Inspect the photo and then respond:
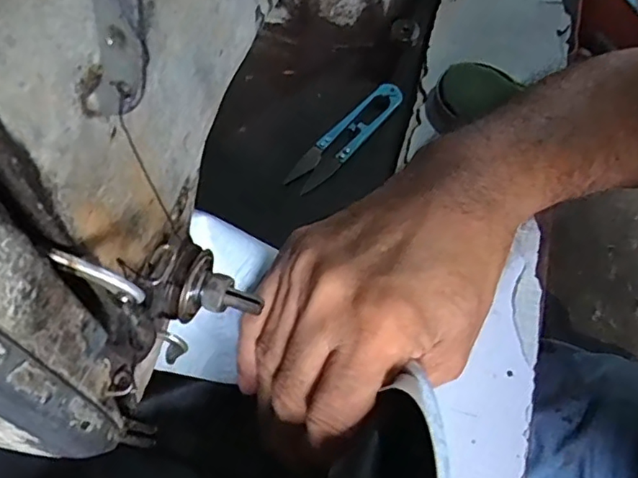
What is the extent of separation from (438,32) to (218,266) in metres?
0.242

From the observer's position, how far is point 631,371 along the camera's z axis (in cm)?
49.4

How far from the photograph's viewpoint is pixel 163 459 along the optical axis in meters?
0.261

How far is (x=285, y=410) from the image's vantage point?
0.227 metres

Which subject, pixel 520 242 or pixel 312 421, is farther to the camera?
pixel 520 242

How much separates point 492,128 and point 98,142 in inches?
8.28

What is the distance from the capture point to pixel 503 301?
0.309 m

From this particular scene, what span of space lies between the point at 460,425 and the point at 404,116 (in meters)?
0.198

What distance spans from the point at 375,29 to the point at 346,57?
27 millimetres

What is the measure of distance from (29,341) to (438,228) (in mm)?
162

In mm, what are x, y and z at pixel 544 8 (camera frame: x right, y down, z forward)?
(168, -171, 420)

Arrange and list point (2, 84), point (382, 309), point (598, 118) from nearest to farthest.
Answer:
point (2, 84) → point (382, 309) → point (598, 118)

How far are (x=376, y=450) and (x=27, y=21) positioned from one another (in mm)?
166

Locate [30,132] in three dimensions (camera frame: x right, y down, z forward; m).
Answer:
(-0.046, -0.017, 0.089)

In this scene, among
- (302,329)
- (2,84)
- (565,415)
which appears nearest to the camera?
(2,84)

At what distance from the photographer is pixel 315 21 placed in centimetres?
38.2

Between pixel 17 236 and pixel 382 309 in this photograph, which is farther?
pixel 382 309

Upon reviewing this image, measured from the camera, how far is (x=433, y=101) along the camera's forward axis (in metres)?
0.365

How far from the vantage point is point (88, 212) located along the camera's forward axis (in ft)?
0.368

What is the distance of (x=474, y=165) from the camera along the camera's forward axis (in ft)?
0.824

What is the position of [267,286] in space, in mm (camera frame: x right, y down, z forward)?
(-23, 21, 247)

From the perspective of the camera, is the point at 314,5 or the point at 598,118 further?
the point at 314,5

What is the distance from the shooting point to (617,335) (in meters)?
1.104
